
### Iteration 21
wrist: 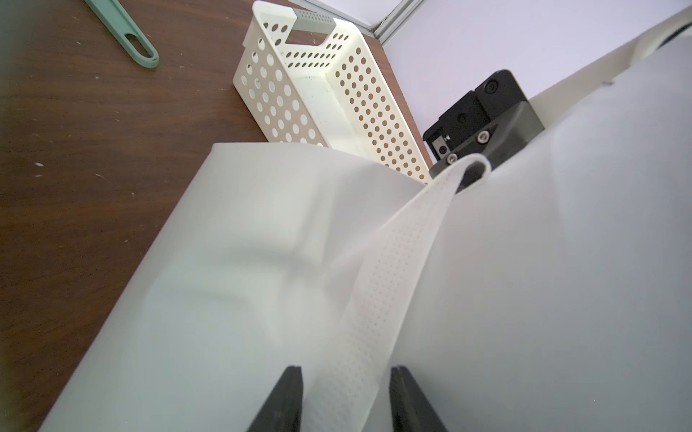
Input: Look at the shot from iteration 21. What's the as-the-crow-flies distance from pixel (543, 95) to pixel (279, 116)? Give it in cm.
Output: 23.2 cm
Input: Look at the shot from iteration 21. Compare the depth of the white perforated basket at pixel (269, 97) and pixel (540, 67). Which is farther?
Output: pixel (540, 67)

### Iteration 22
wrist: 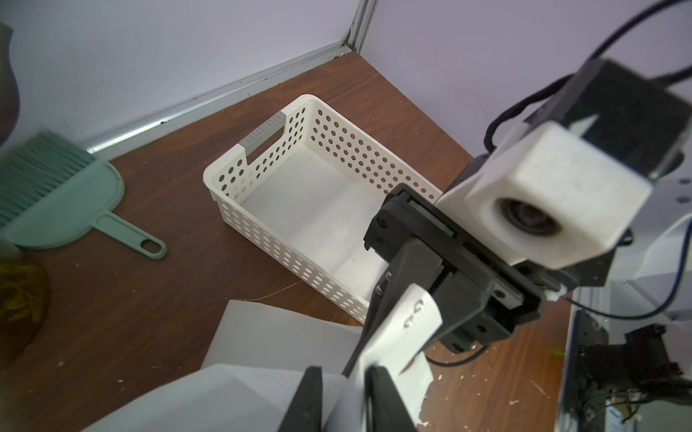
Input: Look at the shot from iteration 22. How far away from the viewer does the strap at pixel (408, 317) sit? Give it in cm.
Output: 9.5 cm
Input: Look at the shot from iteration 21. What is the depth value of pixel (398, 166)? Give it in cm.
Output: 43.3 cm
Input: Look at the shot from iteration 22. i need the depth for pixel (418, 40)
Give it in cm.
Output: 56.6 cm
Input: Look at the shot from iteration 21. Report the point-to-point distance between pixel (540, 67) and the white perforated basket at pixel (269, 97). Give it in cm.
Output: 62.6 cm
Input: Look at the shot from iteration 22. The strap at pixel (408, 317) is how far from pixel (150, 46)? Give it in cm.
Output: 42.6 cm
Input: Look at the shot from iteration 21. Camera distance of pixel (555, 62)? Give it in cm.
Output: 52.8 cm
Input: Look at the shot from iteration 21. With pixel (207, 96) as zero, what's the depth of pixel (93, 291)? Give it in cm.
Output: -9.8 cm
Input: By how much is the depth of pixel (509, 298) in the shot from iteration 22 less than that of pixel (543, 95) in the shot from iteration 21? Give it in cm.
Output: 2.5 cm
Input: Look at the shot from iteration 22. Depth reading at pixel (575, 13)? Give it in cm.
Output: 41.4 cm
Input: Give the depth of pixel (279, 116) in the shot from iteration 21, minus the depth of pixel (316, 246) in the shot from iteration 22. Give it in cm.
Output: -8.7 cm
